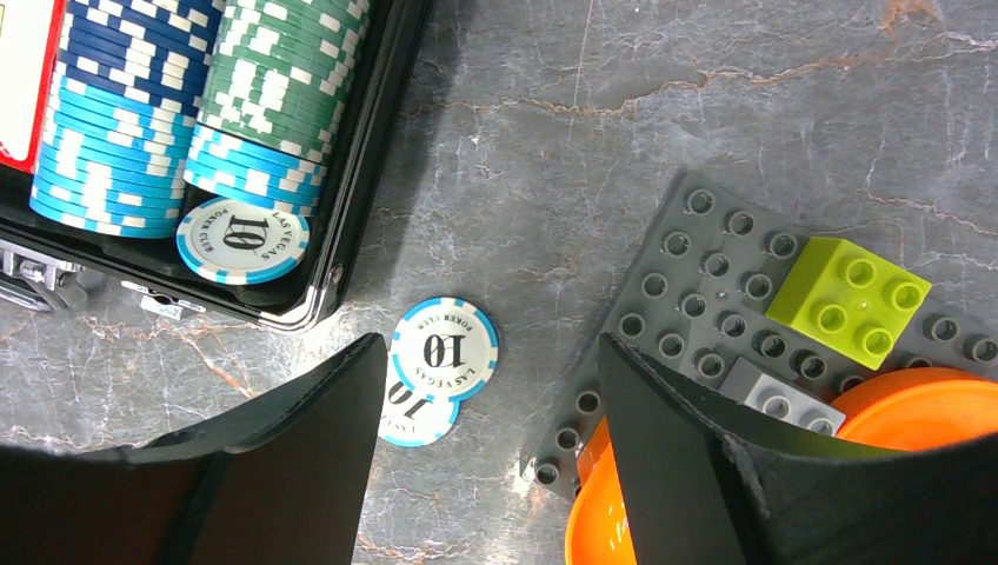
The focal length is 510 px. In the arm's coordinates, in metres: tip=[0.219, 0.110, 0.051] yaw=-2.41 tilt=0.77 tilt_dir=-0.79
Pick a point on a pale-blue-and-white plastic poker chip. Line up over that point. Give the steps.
Pale-blue-and-white plastic poker chip: pixel (445, 340)
Going straight down, the gripper lands at: (499, 315)
Gap right in the picture ≈ -0.020 m
Gap up in the picture ≈ -0.009 m
Picture right, in the arm's axes = (cos(yaw), sin(yaw)) = (cos(-2.41), sin(-2.41)) = (-0.744, -0.668)
Picture up, in the arm's axes = (-sin(yaw), cos(yaw)) = (0.668, -0.744)
Move = gap right * picture right + gap up * picture up = -0.020 * (-0.744, -0.668) + (-0.009) * (0.668, -0.744) = (0.009, 0.020) m
Goal = tip + move = (0.219, 0.110) + (0.009, 0.020) = (0.228, 0.130) m
Length of the move = sqrt(0.009^2 + 0.020^2) = 0.022 m
Already lined up (within 0.02 m)? 0.022 >= 0.02, so no
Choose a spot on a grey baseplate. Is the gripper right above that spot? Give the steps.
Grey baseplate: pixel (718, 252)
Going straight down, the gripper lands at: (499, 315)
Gap right in the picture ≈ 0.075 m
Gap up in the picture ≈ 0.025 m
Picture right, in the arm's axes = (cos(yaw), sin(yaw)) = (cos(-2.41), sin(-2.41)) = (-0.744, -0.668)
Picture up, in the arm's axes = (-sin(yaw), cos(yaw)) = (0.668, -0.744)
Move = gap right * picture right + gap up * picture up = 0.075 * (-0.744, -0.668) + 0.025 * (0.668, -0.744) = (-0.039, -0.069) m
Goal = tip + move = (0.219, 0.110) + (-0.039, -0.069) = (0.180, 0.041) m
Length of the move = sqrt((-0.039)^2 + (-0.069)^2) = 0.079 m
Lined up (within 0.02 m)? 0.079 >= 0.02, so no
